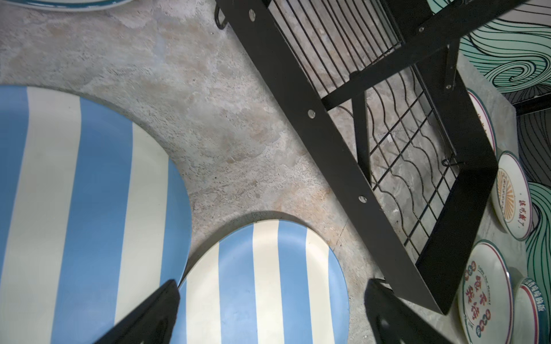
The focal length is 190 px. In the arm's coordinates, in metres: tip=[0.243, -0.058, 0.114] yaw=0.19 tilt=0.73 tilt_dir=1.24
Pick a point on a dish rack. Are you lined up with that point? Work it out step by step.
Dish rack: pixel (318, 61)
Spot straight below the gripper: (226, 249)
Error right in the picture: about 0.118 m
Error up in the picture: about 0.222 m
Picture right, in the arm's axes = (cos(yaw), sin(yaw)) = (cos(0.19), sin(0.19)) = (0.982, 0.189)
Picture up, in the arm's axes = (-sin(yaw), cos(yaw)) = (-0.189, 0.982)
Move = error right * picture right + error up * picture up = 0.118 * (0.982, 0.189) + 0.222 * (-0.189, 0.982) = (0.074, 0.240) m
Target = tip + move = (0.243, -0.058) + (0.074, 0.240) = (0.317, 0.182) m
Length of the move = sqrt(0.074^2 + 0.240^2) = 0.251 m
Lined up (within 0.02 m)? 0.251 >= 0.02, so no
